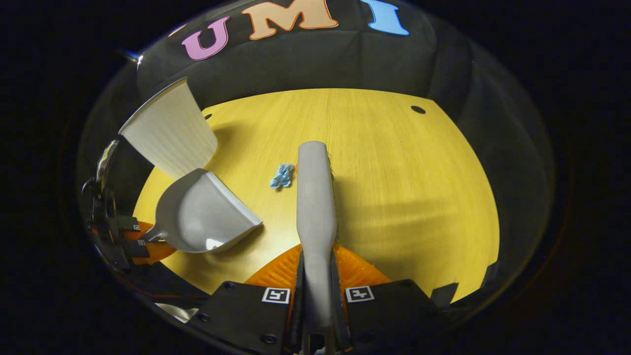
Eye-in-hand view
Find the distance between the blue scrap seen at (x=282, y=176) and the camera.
24.3 cm.
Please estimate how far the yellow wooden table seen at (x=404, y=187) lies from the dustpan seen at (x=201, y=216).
33.6 cm.
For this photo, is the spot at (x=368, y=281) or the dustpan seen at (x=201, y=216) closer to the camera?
The spot at (x=368, y=281).
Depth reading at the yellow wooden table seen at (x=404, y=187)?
21.8 cm.
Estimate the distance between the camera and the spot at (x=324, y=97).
39.5 cm.
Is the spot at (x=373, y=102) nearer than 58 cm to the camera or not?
Yes.
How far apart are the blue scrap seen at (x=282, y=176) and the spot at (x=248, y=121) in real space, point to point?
25.8 cm.
